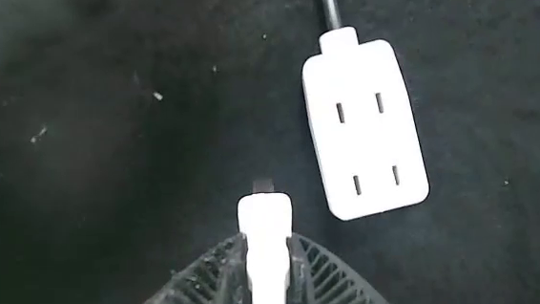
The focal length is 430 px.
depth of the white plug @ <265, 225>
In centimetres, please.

12.2 centimetres from the camera.

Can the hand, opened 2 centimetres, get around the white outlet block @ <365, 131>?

nope

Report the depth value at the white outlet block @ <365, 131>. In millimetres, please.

130 millimetres.

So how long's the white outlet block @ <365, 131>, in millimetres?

My estimate is 58 millimetres.

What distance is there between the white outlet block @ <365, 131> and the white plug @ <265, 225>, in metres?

About 0.041 metres, straight-line.

